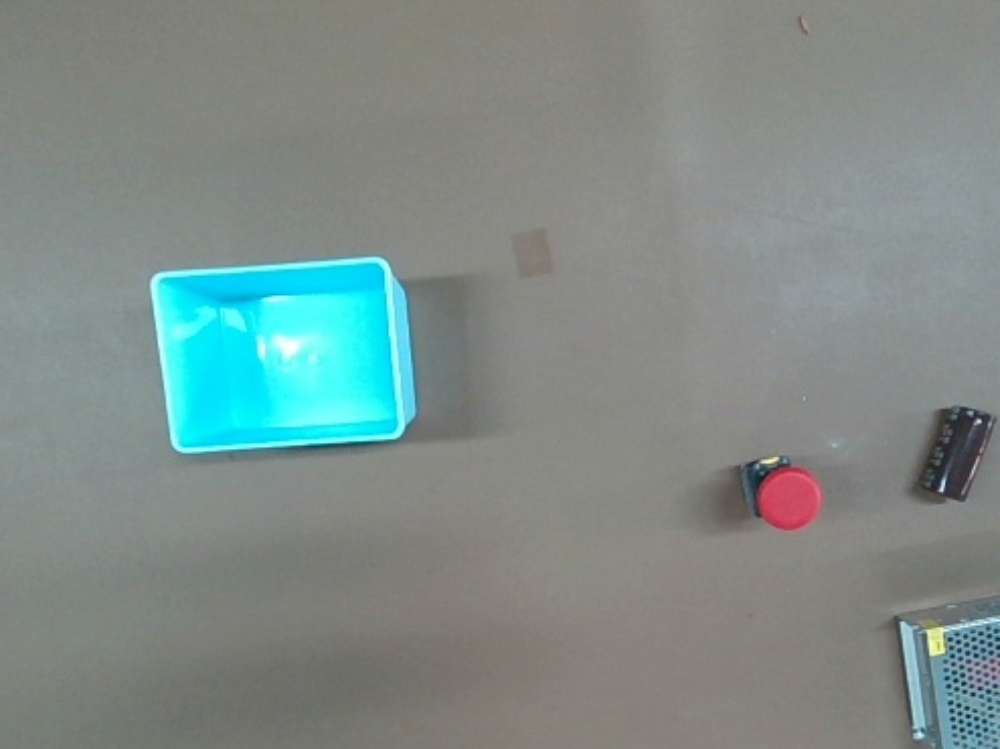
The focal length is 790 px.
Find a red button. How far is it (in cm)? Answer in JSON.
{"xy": [788, 498], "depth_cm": 47.6}
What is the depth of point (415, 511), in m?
0.553
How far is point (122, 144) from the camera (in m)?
0.520
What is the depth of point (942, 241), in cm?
52.7
